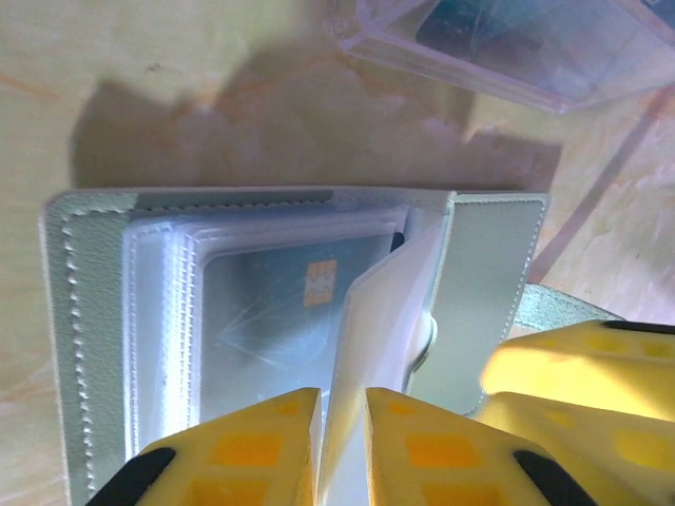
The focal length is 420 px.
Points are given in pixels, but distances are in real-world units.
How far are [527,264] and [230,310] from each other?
12.8cm

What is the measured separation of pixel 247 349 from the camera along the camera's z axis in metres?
0.089

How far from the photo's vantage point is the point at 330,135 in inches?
3.83

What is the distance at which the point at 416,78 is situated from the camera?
106mm

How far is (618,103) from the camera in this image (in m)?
0.177

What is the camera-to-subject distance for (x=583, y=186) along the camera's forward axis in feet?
0.612

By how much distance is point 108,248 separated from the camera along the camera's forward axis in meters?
0.077

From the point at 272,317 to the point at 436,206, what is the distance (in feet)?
0.197

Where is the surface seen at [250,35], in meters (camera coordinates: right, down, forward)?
(-0.017, -0.041, 0.078)

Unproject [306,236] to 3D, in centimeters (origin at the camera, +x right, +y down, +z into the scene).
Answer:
(-0.7, -0.3, 8.7)

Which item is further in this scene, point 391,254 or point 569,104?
point 569,104

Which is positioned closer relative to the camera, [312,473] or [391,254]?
[312,473]

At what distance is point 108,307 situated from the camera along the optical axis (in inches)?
3.19

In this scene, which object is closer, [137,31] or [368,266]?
[137,31]

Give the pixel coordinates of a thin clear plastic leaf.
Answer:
(384,284)

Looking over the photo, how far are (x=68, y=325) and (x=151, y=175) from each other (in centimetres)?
3.3

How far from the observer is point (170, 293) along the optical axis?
0.249 feet

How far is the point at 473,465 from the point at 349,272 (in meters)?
0.050
